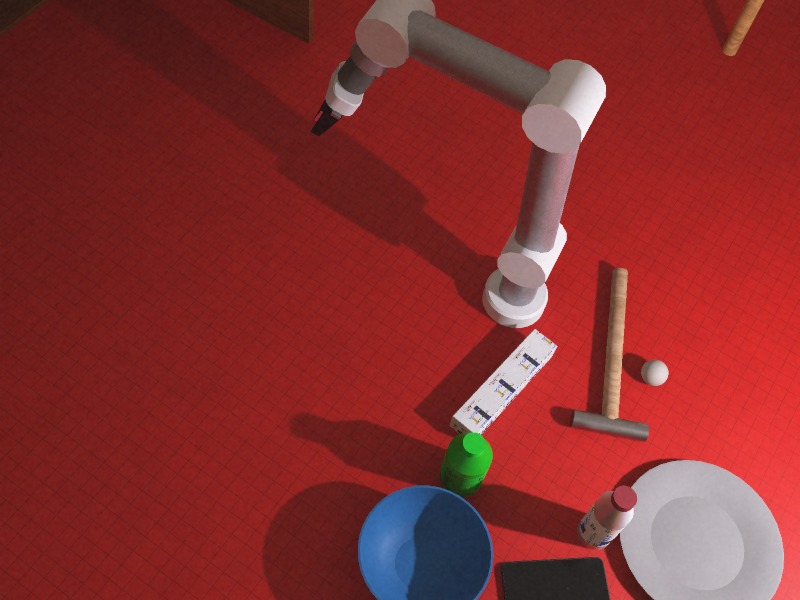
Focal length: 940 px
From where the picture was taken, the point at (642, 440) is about 1.4 m away.
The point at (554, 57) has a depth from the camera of 1.8 m.
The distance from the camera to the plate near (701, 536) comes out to 1.3 m.
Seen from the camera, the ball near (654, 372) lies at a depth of 1.4 m.
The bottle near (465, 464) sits 1.2 m from the camera.
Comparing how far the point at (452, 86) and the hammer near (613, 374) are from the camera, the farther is the point at (452, 86).
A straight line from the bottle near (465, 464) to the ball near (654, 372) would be 0.4 m long.
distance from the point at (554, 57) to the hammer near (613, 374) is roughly 0.7 m
